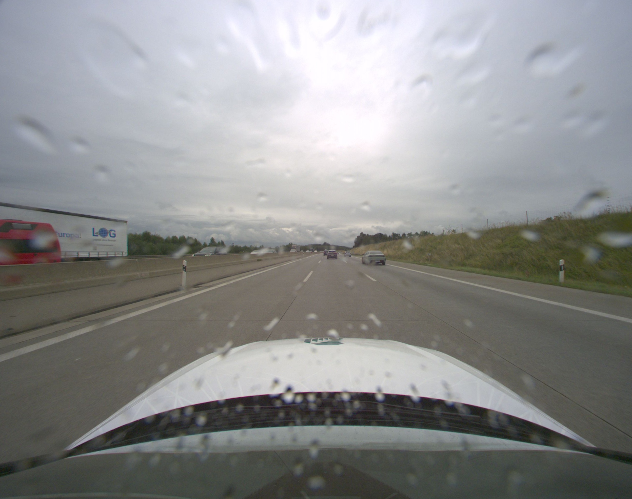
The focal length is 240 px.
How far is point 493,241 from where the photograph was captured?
2214cm

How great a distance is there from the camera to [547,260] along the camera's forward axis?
48.7 ft

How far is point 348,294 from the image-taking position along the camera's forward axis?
310 inches

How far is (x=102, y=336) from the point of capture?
4285 millimetres

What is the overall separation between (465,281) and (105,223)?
83.9 ft

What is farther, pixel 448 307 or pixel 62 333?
pixel 448 307

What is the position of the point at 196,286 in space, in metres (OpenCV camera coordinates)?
(-5.59, 1.72, 10.66)

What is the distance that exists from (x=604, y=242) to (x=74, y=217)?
32.9 meters

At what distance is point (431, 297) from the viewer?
7.37 metres

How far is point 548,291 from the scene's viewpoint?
8223 millimetres

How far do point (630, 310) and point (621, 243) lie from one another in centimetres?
1035

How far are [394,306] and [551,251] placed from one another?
15817 mm

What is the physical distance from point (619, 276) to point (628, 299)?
5.66 meters

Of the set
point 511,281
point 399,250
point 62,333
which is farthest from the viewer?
point 399,250

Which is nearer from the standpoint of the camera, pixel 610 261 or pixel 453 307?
pixel 453 307

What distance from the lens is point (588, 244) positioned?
13.5 metres

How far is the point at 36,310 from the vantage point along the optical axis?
573 cm

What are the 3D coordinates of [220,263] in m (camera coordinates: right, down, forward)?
(-7.73, 1.18, 18.29)

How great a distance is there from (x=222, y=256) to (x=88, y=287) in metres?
10.8

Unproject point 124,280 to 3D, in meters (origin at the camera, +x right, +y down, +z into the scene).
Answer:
(-7.95, 1.29, 9.59)

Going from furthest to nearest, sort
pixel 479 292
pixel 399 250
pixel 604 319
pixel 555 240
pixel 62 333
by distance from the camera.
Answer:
pixel 399 250 > pixel 555 240 > pixel 479 292 > pixel 604 319 > pixel 62 333

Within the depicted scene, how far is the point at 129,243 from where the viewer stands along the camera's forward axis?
70.2 ft

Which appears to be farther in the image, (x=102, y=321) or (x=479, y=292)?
(x=479, y=292)
